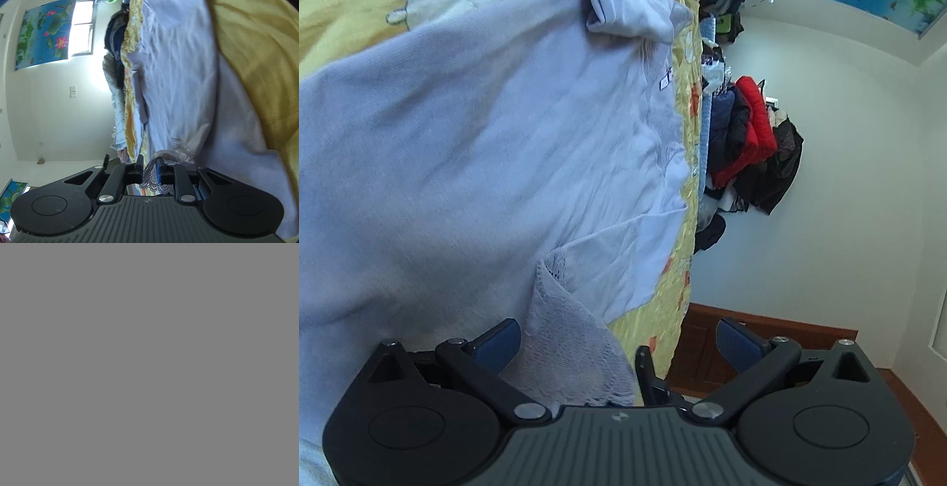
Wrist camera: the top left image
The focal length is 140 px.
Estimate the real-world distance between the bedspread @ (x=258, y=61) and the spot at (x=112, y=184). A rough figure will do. 12 centimeters
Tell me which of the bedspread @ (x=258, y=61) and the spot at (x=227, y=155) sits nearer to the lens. The bedspread @ (x=258, y=61)
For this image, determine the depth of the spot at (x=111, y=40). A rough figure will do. 63 centimeters
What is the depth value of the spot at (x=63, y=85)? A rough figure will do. 179 centimeters
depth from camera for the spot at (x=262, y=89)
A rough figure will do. 7 centimeters
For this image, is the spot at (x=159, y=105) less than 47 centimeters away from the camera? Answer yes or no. Yes
